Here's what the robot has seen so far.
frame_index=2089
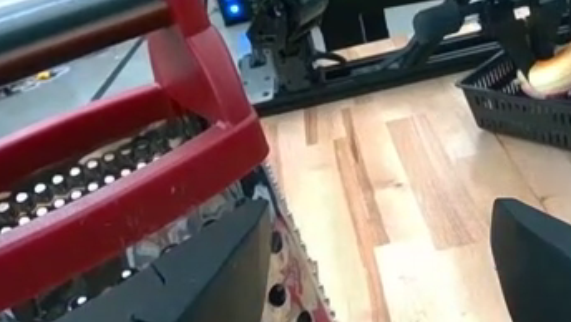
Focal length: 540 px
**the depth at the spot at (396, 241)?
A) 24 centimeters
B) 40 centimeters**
B)

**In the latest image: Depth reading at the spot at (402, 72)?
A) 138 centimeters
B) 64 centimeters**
B)

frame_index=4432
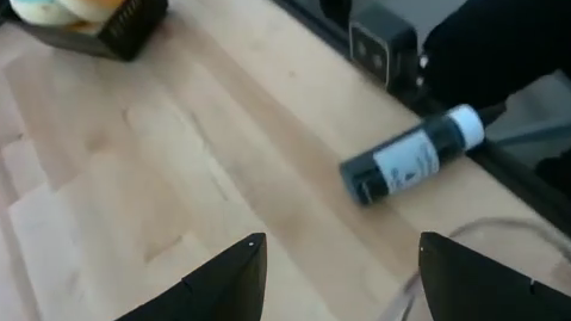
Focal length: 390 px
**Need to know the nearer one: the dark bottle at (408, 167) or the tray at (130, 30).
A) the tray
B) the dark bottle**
B)

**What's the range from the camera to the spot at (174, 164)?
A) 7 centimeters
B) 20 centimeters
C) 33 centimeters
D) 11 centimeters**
C)

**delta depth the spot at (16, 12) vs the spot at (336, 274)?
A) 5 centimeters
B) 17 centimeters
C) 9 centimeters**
B)

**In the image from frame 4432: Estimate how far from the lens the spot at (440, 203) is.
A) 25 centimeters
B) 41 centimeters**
A)

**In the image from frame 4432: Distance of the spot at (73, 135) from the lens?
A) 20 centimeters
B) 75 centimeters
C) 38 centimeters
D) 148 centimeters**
C)

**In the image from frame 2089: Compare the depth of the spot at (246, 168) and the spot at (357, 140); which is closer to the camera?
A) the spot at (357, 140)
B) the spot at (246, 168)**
B)

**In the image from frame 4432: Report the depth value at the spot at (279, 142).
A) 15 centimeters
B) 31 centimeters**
B)

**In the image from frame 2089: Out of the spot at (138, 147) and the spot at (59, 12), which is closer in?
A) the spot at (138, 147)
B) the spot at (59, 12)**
B)

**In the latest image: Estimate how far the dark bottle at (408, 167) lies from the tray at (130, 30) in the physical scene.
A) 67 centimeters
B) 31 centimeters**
B)

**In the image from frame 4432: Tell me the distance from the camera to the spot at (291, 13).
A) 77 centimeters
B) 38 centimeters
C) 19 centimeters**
B)

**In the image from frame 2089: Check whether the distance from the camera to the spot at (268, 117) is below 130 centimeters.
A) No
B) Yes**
B)

